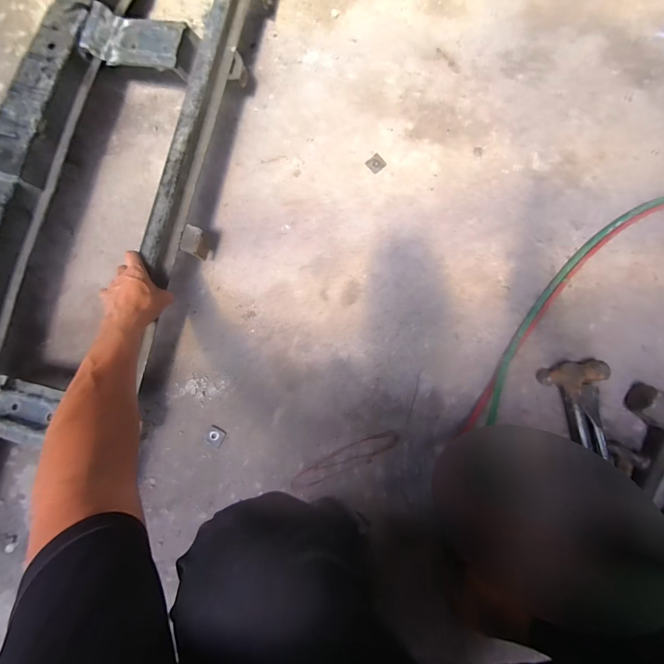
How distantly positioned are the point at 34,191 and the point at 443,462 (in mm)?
893

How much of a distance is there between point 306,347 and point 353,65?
0.62 meters

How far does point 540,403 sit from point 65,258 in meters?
0.98

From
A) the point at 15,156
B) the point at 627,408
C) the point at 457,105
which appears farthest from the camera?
the point at 457,105

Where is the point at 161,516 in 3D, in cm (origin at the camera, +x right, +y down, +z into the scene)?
(-31.5, 34.0, 59.1)

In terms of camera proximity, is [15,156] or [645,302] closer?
[15,156]

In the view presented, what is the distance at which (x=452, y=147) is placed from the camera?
683 mm

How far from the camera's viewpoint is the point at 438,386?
633mm

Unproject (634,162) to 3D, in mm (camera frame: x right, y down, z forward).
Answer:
(645, -362, 684)

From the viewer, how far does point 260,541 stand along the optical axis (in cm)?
24.3

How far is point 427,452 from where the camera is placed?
0.62 metres

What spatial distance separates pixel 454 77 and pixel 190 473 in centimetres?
98.8

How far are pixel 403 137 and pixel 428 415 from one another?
0.58 m

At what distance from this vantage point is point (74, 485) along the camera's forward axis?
0.881 ft

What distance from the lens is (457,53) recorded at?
713 millimetres

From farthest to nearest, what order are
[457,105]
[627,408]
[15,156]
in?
[457,105] → [627,408] → [15,156]

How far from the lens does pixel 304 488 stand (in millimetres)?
602

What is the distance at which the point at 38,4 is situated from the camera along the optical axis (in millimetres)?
693

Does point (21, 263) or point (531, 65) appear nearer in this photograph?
point (21, 263)

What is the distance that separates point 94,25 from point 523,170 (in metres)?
0.87

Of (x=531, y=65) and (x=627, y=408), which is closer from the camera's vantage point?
(x=627, y=408)

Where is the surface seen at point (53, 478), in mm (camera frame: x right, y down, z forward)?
(-234, 123, 270)

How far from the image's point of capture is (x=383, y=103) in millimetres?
683
